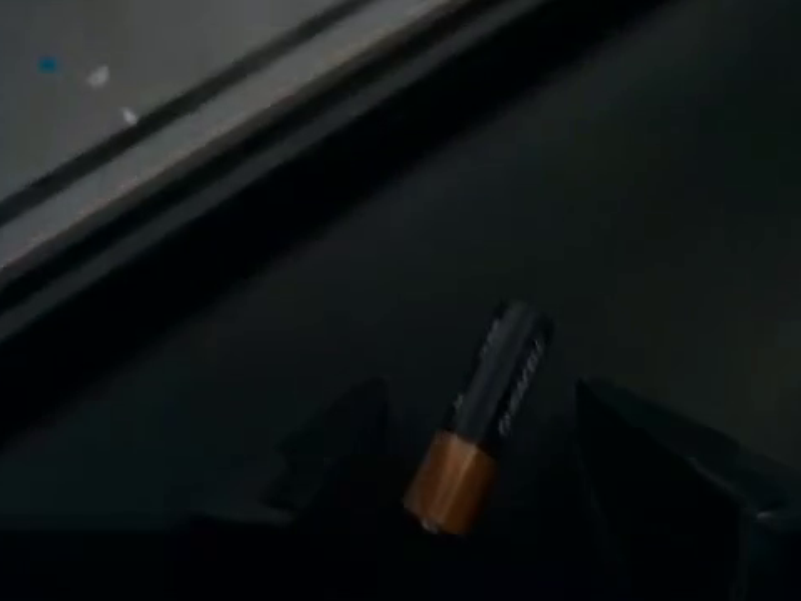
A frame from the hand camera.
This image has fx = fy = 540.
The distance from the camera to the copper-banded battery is 4.2 inches.
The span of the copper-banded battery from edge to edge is 0.5 inches.
